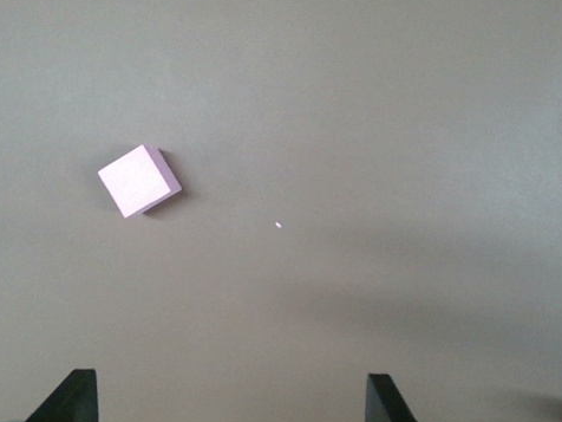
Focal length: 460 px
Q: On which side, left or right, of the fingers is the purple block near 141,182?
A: left
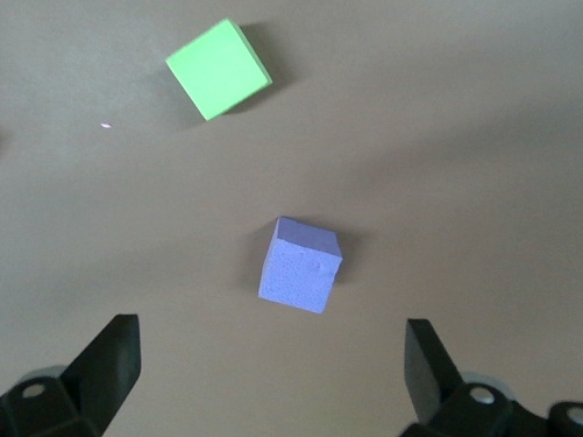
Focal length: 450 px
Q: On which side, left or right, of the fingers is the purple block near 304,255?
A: right
